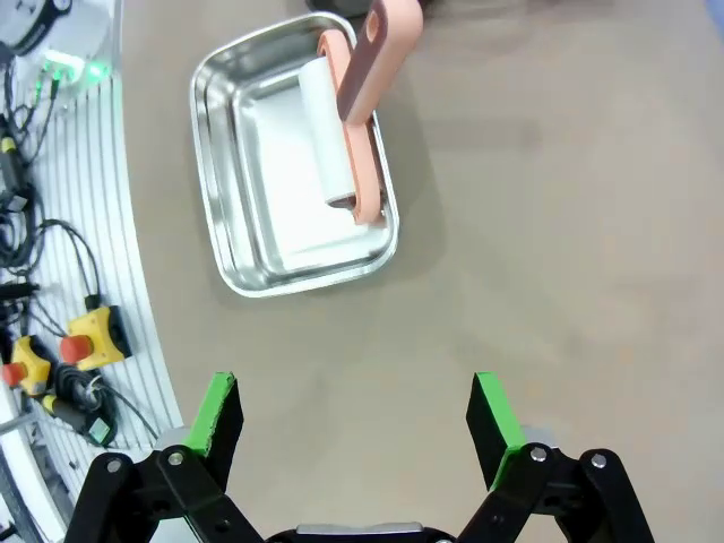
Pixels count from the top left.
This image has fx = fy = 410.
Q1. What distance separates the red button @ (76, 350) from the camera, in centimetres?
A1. 44.4 centimetres

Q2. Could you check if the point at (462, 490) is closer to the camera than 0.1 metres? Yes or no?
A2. No

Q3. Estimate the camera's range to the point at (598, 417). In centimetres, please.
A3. 27.8 centimetres

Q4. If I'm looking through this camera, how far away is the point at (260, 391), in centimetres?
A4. 33.1 centimetres

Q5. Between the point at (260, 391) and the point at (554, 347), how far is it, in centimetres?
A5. 24.0 centimetres

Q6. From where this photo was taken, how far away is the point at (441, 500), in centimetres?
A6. 30.9 centimetres

